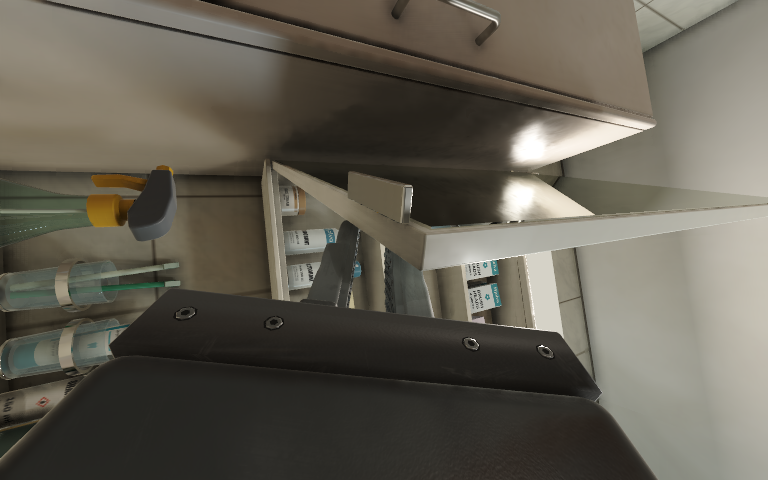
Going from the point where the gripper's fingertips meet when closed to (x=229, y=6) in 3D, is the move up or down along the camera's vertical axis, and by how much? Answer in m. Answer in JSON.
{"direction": "up", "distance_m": 0.189}

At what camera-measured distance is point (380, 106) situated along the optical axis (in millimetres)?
366

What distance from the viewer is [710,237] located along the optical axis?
75.2 centimetres

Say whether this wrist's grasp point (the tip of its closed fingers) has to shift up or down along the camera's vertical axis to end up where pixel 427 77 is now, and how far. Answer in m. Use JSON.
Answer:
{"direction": "up", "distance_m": 0.185}

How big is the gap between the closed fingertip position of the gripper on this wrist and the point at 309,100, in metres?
0.25

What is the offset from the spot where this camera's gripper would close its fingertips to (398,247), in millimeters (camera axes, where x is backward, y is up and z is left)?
(58, -4, -12)

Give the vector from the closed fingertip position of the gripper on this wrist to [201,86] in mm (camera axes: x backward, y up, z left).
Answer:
(-123, 159, 184)

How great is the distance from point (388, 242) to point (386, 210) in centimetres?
1.4

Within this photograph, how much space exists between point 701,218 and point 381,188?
0.25 metres

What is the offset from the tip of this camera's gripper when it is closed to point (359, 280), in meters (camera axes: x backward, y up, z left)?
(-0.491, -0.097, 0.052)

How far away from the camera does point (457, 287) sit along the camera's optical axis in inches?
26.91

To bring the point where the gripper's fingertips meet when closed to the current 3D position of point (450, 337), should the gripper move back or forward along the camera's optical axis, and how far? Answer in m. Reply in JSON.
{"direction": "back", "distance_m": 0.091}

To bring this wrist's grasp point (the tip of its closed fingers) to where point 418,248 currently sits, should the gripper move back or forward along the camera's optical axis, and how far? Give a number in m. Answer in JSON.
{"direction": "back", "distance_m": 0.071}

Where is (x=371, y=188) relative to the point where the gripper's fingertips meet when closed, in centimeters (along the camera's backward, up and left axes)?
(4.8, 2.1, -0.1)

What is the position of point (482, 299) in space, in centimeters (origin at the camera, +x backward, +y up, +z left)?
(-70.5, -15.2, -25.2)

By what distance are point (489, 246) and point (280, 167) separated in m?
0.35

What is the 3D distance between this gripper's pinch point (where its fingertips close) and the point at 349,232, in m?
0.02

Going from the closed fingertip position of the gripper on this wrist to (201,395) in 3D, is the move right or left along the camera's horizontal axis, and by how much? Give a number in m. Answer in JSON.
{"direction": "left", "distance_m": 0.026}

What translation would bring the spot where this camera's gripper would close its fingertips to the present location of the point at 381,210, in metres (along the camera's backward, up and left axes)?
(0.055, 0.011, -0.006)

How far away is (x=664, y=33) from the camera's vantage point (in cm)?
76.9
